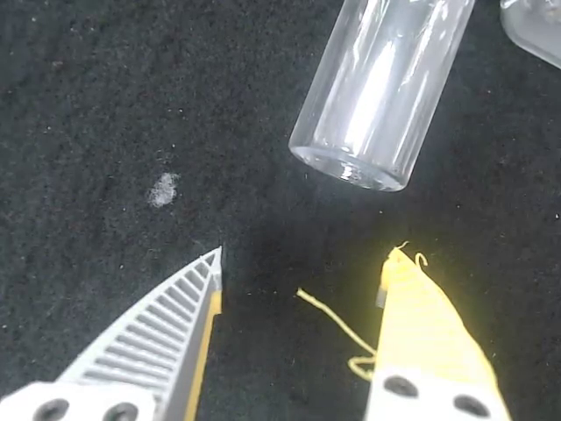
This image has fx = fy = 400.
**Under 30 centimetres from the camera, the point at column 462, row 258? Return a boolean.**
True

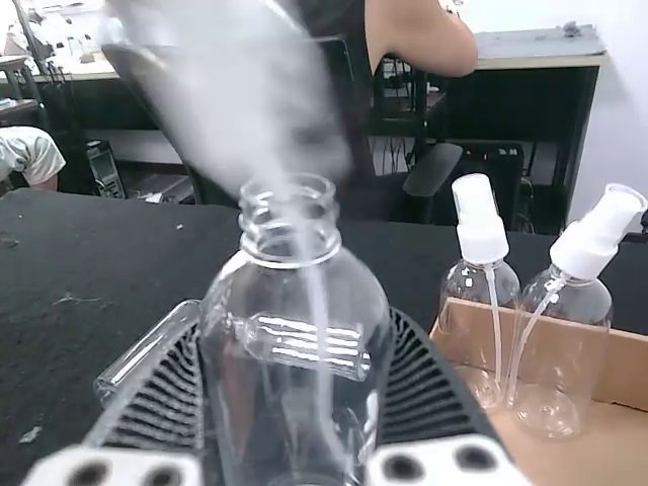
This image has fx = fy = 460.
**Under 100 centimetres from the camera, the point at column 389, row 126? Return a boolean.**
False

